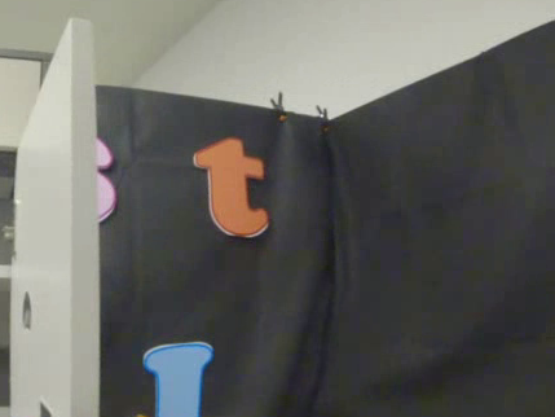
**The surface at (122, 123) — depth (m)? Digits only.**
0.9

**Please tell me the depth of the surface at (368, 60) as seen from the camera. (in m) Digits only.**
1.4

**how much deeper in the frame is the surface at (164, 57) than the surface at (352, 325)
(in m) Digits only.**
1.6

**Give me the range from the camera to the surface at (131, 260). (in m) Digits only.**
0.8

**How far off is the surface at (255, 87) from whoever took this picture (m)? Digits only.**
1.8

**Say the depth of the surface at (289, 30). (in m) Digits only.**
1.8

